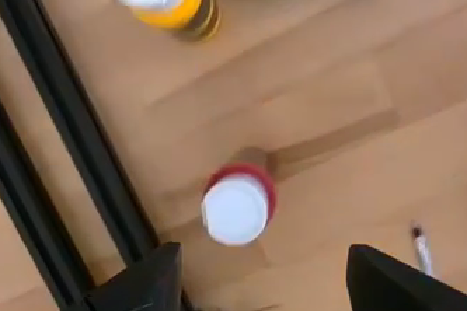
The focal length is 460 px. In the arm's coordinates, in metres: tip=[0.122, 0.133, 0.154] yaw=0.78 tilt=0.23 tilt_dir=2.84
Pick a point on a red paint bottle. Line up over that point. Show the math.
Red paint bottle: pixel (239, 205)
Where the gripper would land: (268, 205)
Offset right in the picture ~ -0.011 m
Offset up in the picture ~ 0.001 m
Picture right, in the arm's axes = (cos(yaw), sin(yaw)) = (cos(0.78), sin(0.78)) = (0.711, 0.703)
Picture up, in the arm's axes = (-sin(yaw), cos(yaw)) = (-0.703, 0.711)
Move = offset right * picture right + offset up * picture up = -0.011 * (0.711, 0.703) + 0.001 * (-0.703, 0.711) = (-0.009, -0.007) m
New position = tip + move = (0.122, 0.133) + (-0.009, -0.007) = (0.113, 0.126) m
Distance to move = sqrt((-0.009)**2 + (-0.007)**2) = 0.011 m
Lined up before the move (within 0.02 m)? 0.011 < 0.02, so yes
